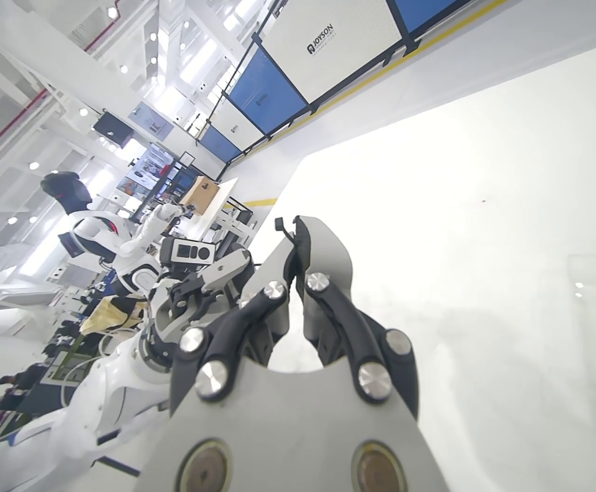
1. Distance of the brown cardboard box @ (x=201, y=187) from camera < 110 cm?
No
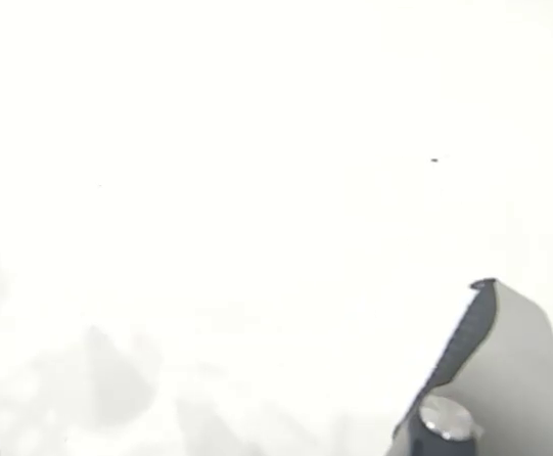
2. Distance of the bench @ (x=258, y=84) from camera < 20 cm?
No
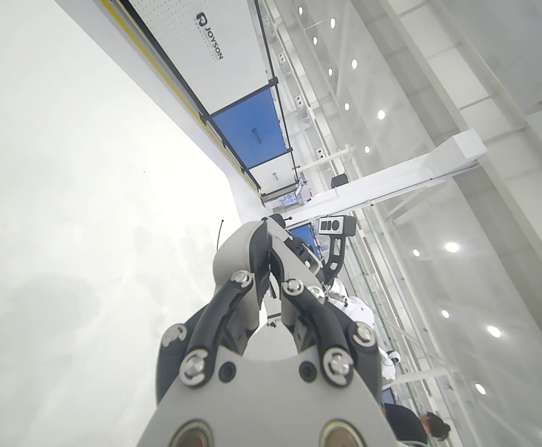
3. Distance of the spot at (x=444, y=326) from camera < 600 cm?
Yes
